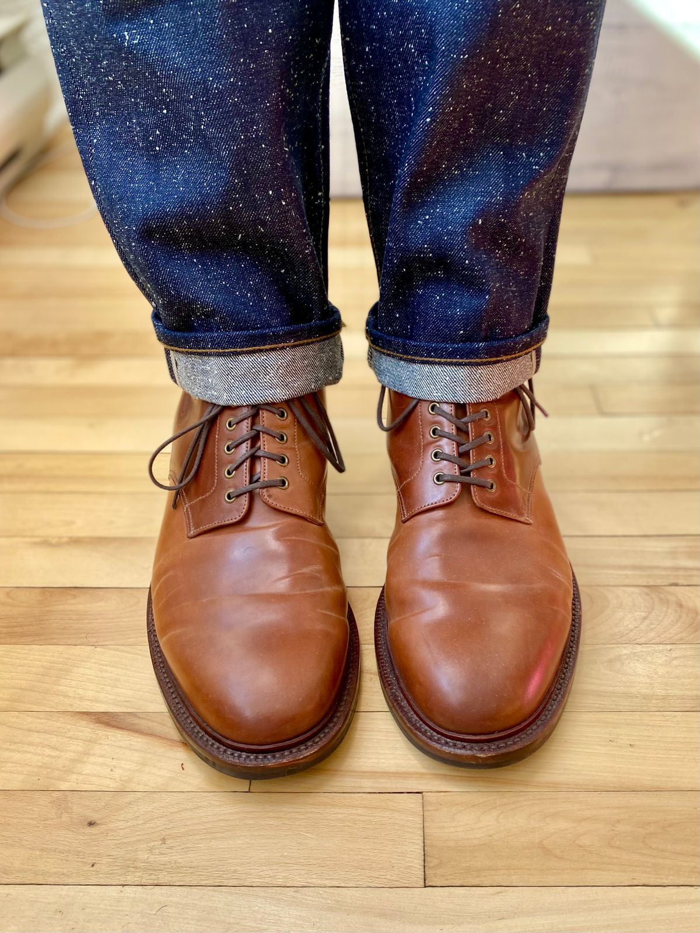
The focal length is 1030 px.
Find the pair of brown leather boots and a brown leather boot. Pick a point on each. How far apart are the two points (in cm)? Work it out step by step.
Pair of brown leather boots: at (294, 595), depth ≈ 58.1 cm
Brown leather boot: at (252, 590), depth ≈ 57.9 cm
Gap across the image ≈ 2.4 cm
Depth gap = 58.1 - 57.9 = 0.2 cm
Total distance = √(gap across the image² + depth gap²) = √(2.4² + 0.2²) = 2.4 cm
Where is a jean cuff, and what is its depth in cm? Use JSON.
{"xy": [259, 372], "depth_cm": 59.1}
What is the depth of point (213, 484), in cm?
61.1
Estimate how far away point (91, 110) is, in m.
0.523
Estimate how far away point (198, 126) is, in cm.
52.0
